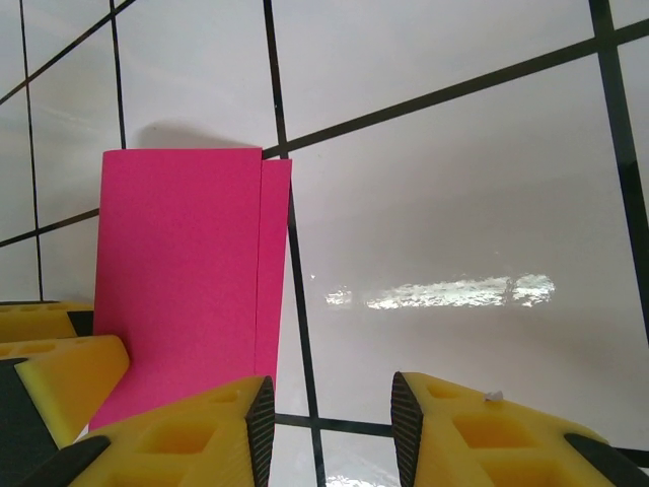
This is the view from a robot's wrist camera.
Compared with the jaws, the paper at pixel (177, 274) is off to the left.
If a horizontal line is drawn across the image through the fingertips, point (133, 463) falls below it.
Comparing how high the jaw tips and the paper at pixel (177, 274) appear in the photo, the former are lower.
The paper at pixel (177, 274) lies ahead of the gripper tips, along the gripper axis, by 76 millimetres.
